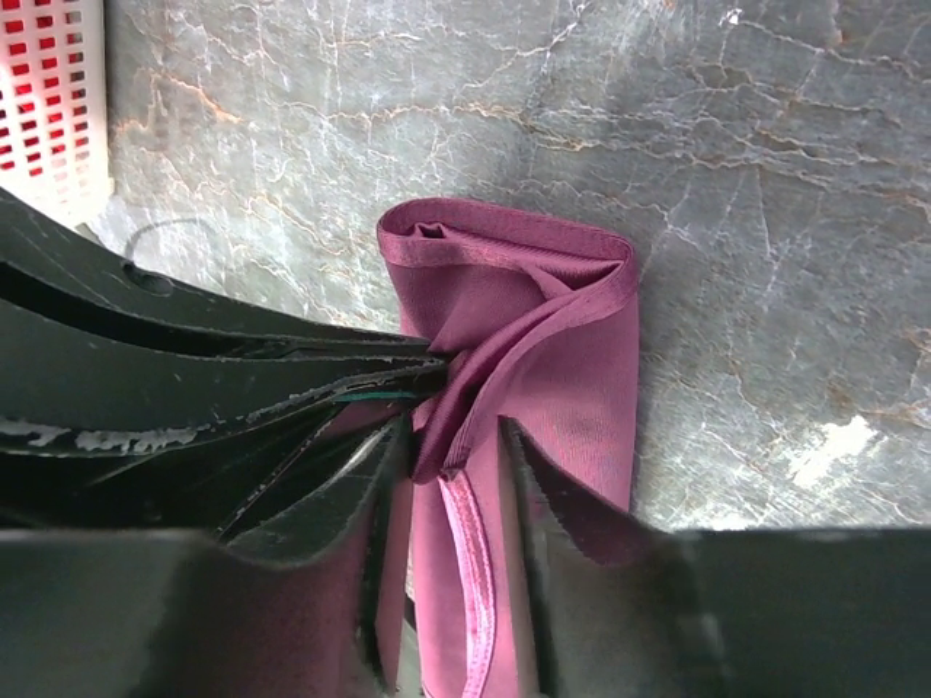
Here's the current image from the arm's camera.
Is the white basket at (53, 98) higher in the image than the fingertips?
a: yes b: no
a
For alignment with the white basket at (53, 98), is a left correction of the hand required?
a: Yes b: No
a
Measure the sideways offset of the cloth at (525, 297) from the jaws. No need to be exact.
19 mm right.
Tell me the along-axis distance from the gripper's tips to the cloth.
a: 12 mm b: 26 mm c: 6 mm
b
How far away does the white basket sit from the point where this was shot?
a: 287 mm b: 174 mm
a
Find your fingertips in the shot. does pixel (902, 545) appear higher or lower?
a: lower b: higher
a
